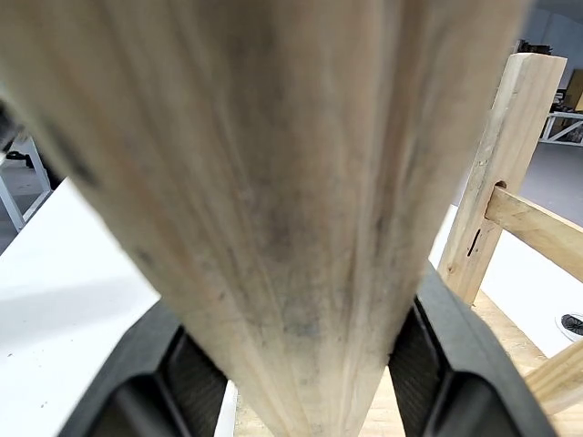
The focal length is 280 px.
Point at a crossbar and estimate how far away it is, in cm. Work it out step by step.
Pixel: (532, 228)
Edge pixels: (531, 246), (552, 214)
Apparent size = sqrt((552 - 531)**2 + (246 - 214)**2) = 38 px
Real size ~ 2.5 cm
Distance from the camera = focal length * real size / apparent size = 280 * 2.5 / 38 = 18.4 cm
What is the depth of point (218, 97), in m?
0.037
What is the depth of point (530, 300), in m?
0.294
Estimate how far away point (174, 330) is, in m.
0.061
